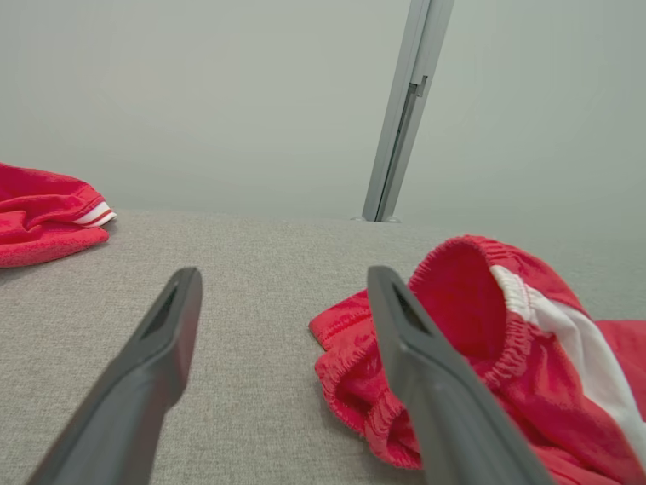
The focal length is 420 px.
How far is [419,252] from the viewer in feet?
1.399

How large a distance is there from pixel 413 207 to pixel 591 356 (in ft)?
2.186

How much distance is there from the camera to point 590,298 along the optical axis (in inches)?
15.51

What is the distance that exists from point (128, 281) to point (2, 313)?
0.269 feet

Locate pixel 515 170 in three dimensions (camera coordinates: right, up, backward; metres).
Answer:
(0.370, 0.137, -0.832)

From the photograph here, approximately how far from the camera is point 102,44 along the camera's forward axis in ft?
1.972

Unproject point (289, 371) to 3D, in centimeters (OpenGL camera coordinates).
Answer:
(-2.0, -7.9, -25.3)

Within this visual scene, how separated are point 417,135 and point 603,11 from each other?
1.163 feet

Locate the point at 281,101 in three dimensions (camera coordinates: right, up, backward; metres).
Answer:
(-0.068, 0.231, -0.687)

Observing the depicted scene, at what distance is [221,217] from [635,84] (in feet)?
2.611

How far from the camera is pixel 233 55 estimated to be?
0.643 meters

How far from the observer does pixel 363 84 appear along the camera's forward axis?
0.699m

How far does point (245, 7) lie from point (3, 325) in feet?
1.794

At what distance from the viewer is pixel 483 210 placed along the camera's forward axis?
0.868 metres

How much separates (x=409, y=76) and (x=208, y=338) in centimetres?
59.8

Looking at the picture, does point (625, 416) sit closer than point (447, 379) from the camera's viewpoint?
No

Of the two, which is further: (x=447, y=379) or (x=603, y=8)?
(x=603, y=8)

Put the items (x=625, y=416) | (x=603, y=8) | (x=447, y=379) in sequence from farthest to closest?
(x=603, y=8) → (x=625, y=416) → (x=447, y=379)

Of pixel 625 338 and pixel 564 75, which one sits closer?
pixel 625 338

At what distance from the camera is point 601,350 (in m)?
0.186

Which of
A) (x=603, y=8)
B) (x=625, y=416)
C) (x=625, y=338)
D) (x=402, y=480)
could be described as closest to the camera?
(x=625, y=416)

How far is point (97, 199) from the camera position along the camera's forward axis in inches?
13.97

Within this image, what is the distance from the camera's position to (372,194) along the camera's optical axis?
80.4cm
